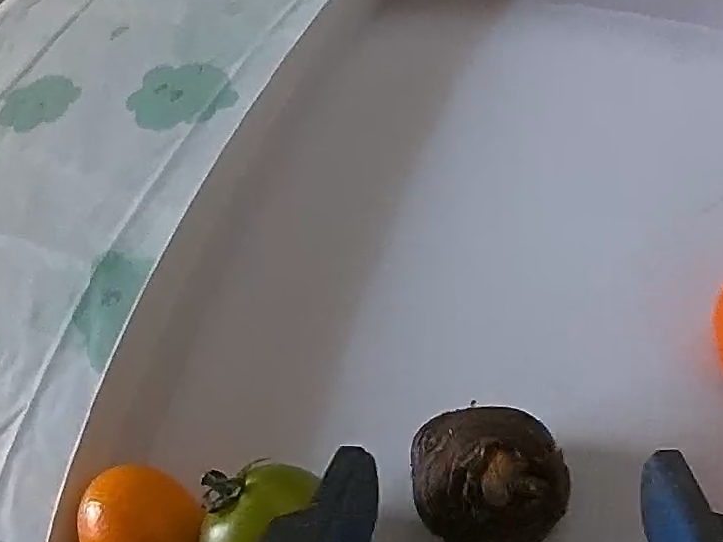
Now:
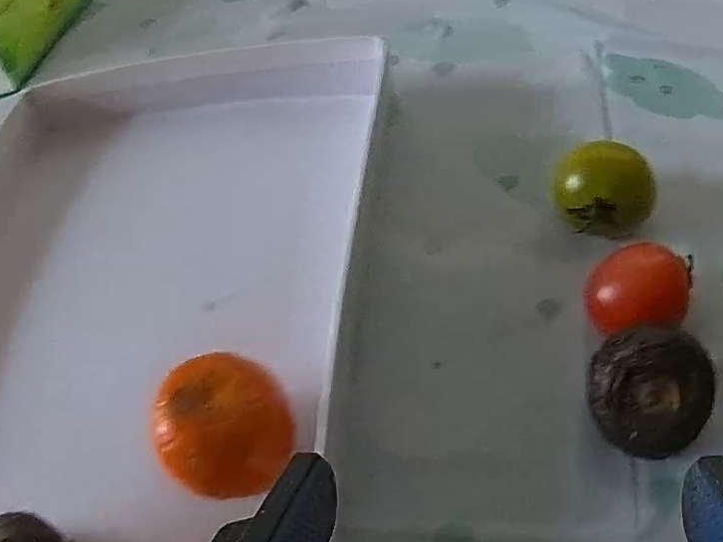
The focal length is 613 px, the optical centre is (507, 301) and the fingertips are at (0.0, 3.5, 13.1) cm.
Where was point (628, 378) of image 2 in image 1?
out of view
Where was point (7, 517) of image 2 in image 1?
[486, 413]
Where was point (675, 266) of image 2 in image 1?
out of view
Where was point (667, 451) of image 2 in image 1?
out of view
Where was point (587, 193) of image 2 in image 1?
out of view
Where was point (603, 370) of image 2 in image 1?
out of view
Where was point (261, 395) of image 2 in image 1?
out of view
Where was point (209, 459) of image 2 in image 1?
out of view
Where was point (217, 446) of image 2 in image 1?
out of view
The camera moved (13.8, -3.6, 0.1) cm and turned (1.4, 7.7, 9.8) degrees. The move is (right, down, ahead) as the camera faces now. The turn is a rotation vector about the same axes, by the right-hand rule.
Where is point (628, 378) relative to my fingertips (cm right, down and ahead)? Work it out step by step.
In image 1: out of view, so can't triangulate
Depth ≈ 16.8 cm
Right of the camera = (x - centre x) * depth / focal length = (628 - 507) * 16.8 / 613 = 3.3 cm
Down from the camera = (y - centre y) * depth / focal length = (378 - 301) * 16.8 / 613 = 2.1 cm
From the fingertips = (right, down, depth) - fingertips = (3.3, 2.1, 16.8) - (0.0, 3.5, 13.1) = (3.3, -1.4, 3.7) cm
Between the fingers? no
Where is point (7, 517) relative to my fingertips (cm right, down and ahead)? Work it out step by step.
In image 1: (486, 413)
Lens distortion: too large to triangulate
Depth ≈ 13.4 cm
Right of the camera ≈ -15.6 cm
Down from the camera ≈ 6.7 cm
From the fingertips = (right, down, depth) - fingertips = (-15.6, 6.7, 13.4) - (0.0, 3.5, 13.1) = (-15.6, 3.2, 0.3) cm
Between the fingers? no
